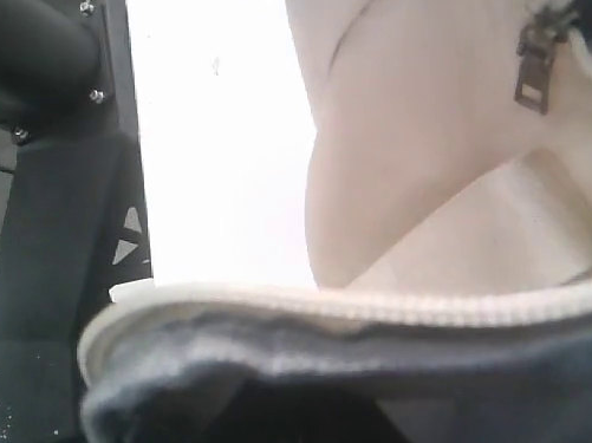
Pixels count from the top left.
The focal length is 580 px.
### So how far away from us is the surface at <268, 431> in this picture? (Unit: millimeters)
80 millimeters

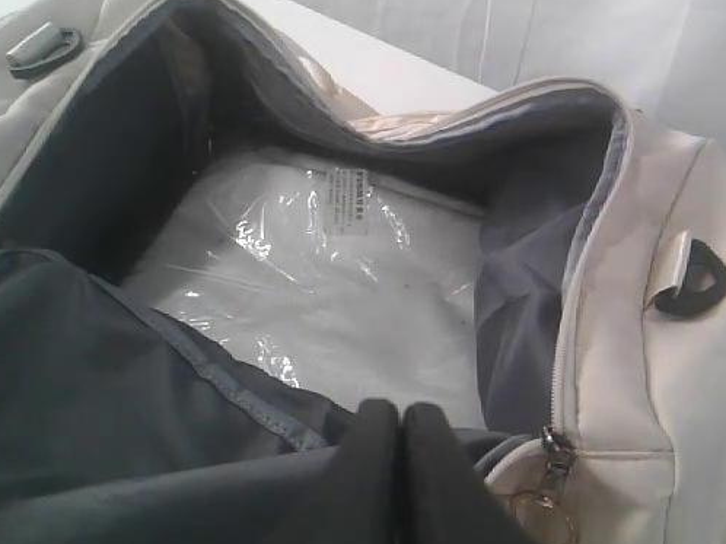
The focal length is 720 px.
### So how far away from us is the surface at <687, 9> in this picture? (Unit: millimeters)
687 millimeters

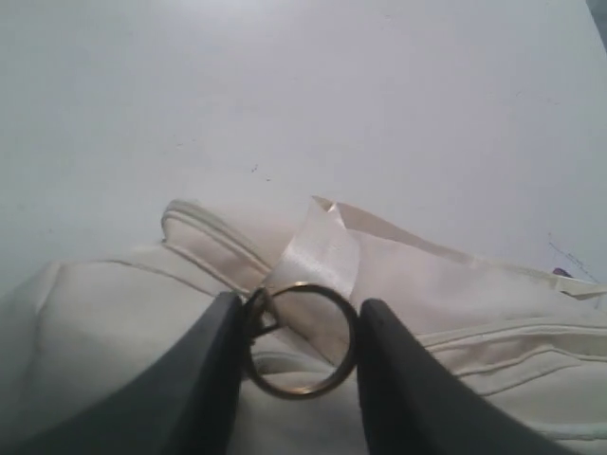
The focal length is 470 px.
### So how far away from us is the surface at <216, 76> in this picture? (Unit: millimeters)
461 millimeters

